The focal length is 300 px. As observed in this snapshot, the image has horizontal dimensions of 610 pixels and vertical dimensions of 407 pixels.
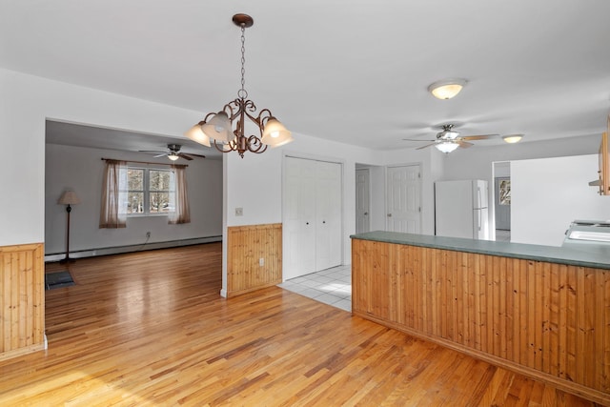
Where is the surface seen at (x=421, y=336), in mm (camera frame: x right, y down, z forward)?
(1082, 1237, 2770)

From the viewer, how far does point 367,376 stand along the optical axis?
86.2 inches

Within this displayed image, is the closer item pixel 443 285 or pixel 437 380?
pixel 437 380

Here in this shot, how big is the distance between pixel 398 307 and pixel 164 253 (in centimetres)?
581

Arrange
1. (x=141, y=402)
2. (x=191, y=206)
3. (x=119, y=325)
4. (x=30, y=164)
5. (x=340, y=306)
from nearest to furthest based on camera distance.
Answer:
(x=141, y=402)
(x=30, y=164)
(x=119, y=325)
(x=340, y=306)
(x=191, y=206)

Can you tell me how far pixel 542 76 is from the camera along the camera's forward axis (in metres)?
2.57

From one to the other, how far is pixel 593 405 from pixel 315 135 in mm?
4161

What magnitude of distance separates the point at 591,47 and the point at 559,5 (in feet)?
2.48

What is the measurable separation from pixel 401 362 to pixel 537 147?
4982mm

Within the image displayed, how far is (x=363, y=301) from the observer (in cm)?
324

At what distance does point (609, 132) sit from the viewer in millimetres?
2658

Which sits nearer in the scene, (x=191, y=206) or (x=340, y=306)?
(x=340, y=306)

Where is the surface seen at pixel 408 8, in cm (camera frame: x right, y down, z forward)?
(57, -107, 164)

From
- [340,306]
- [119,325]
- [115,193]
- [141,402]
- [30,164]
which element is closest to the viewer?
[141,402]

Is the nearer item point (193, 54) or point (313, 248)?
point (193, 54)

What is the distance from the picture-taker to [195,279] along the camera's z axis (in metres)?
4.76

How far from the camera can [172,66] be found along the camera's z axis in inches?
93.8

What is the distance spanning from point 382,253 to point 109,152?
6.47 metres

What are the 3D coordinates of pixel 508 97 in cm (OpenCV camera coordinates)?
(210, -109, 309)

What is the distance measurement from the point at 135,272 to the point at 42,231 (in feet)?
9.45

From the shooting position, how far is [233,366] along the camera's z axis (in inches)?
91.8

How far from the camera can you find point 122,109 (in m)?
3.05

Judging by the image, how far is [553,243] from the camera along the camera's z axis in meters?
6.18
